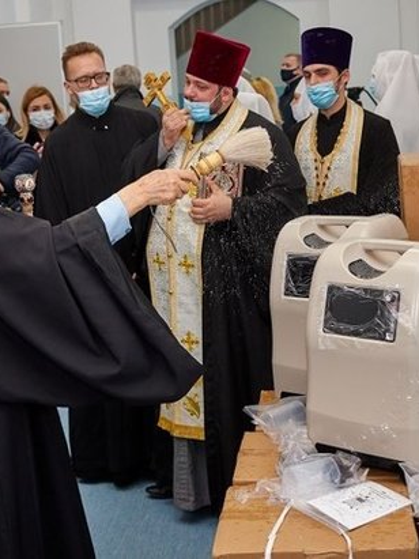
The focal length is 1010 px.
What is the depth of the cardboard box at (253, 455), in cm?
193.8
